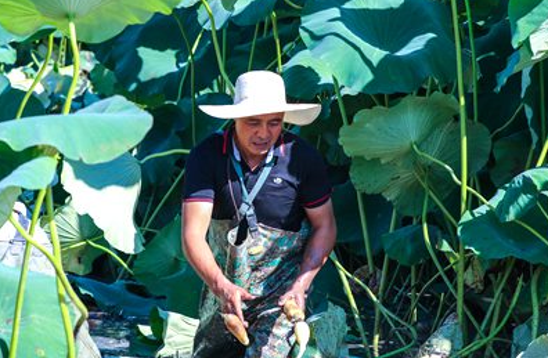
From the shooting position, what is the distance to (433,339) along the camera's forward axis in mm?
4049

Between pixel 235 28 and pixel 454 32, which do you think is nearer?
pixel 454 32

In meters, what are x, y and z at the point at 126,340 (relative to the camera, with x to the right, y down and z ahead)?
(-0.48, 0.53, 4.52)

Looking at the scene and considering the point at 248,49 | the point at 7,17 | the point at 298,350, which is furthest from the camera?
the point at 248,49

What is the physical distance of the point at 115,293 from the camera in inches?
196

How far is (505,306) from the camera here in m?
4.15

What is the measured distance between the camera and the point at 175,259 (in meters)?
4.69

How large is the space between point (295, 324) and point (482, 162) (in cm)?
83

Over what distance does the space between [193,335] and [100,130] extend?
7.64 ft

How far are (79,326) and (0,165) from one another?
352 mm

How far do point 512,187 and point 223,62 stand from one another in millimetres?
1597

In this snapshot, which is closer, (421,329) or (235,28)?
(421,329)

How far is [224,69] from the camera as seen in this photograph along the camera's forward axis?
5084 millimetres

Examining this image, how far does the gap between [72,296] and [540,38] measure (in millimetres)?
1757

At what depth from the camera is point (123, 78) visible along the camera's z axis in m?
5.46

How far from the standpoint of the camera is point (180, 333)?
13.9 ft

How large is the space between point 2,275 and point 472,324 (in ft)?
6.16

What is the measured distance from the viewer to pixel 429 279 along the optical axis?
14.3 ft

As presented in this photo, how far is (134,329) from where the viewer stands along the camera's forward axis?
15.3 ft

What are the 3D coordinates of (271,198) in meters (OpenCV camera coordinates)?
(-0.01, 0.05, 3.86)

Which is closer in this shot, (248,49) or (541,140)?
(541,140)

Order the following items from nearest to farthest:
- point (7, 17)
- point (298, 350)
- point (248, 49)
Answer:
point (7, 17), point (298, 350), point (248, 49)

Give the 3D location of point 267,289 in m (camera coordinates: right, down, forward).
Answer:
(-0.02, 0.32, 3.94)
